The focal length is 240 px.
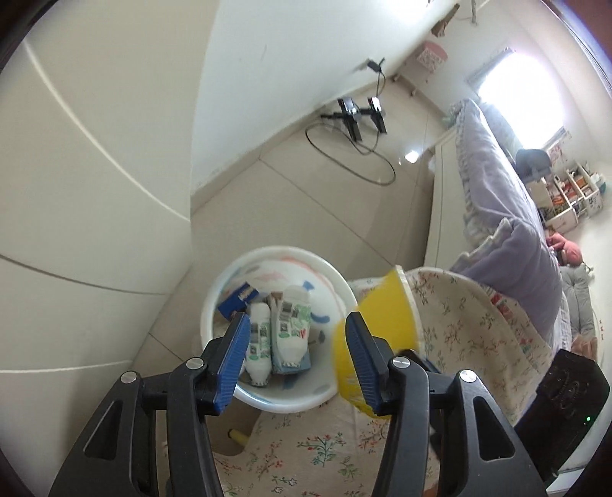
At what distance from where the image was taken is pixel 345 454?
7.58 inches

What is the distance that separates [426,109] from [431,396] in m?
2.851

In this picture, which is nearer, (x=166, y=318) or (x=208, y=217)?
(x=166, y=318)

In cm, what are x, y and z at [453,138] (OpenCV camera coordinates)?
(93.5, -71.9, 105.9)

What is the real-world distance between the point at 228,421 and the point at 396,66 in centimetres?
288.0

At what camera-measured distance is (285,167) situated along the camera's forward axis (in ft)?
2.414

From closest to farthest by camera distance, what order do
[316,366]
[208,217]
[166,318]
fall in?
[316,366] < [166,318] < [208,217]

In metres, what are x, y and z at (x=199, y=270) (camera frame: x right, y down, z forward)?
(-0.236, 0.030, 0.519)

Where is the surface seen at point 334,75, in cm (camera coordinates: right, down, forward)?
(12.9, -66.4, 66.1)

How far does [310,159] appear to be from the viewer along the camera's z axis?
797mm

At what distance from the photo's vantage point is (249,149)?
59.4 cm

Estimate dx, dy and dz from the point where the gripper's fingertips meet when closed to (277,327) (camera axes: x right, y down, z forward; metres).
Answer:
(-0.027, 0.056, 0.165)

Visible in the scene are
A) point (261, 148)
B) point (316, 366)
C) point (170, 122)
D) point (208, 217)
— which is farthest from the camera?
point (261, 148)

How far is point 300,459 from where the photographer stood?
0.580 ft

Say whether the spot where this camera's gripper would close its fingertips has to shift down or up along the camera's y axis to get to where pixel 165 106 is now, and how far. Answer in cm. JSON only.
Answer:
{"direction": "up", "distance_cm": 13.9}

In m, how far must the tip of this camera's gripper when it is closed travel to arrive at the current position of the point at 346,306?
0.171

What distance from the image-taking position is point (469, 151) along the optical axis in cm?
71.7

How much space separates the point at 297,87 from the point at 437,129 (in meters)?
1.968

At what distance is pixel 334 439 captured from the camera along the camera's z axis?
0.196 m

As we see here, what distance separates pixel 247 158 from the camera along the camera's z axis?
627 mm

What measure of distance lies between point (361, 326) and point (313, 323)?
270mm

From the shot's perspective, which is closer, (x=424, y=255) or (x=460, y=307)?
(x=460, y=307)

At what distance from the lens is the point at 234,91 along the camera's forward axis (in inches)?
13.06

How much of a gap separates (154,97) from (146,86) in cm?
1.4

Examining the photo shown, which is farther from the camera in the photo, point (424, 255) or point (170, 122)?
point (424, 255)

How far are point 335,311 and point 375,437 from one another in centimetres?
18.1

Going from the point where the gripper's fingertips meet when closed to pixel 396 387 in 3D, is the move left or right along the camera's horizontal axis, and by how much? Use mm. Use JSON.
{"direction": "right", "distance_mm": 32}
